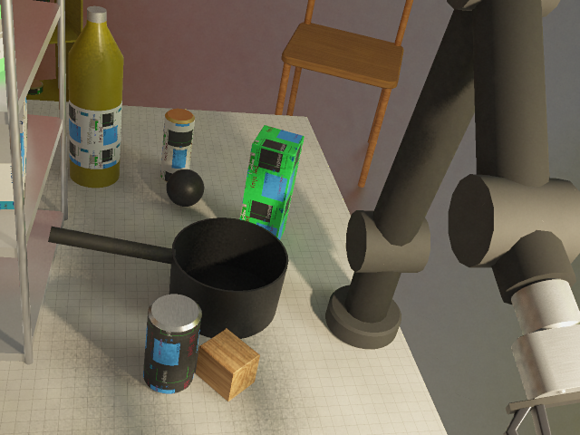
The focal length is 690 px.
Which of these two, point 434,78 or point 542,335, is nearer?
point 542,335

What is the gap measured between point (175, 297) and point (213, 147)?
23.80 inches

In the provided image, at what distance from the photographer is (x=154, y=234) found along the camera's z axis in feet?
3.822

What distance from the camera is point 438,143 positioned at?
81.7 centimetres

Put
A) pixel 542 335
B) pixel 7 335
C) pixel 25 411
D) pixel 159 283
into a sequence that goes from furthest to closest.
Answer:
pixel 159 283
pixel 7 335
pixel 25 411
pixel 542 335

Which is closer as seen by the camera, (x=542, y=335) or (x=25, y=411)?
(x=542, y=335)

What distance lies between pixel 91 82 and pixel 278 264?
0.424m

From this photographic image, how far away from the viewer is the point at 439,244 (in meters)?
2.545

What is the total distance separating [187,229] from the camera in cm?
104.0

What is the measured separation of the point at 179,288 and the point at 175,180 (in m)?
0.282

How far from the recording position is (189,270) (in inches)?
43.28

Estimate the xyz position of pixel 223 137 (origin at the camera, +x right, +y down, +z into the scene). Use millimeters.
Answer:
(-141, -169, 1467)

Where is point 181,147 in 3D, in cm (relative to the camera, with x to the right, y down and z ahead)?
(-19.4, -12.6, 124.7)

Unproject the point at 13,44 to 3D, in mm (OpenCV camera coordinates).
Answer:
(-260, -162, 654)

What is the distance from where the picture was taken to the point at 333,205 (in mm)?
1330

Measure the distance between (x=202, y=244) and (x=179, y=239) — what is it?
0.062m

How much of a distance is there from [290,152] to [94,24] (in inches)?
14.57

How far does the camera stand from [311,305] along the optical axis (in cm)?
108.8

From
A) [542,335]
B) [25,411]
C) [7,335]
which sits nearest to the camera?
[542,335]

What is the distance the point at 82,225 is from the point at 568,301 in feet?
2.661

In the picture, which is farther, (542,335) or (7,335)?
(7,335)

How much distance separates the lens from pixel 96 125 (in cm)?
116.9

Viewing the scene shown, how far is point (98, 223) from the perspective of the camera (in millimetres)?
1162
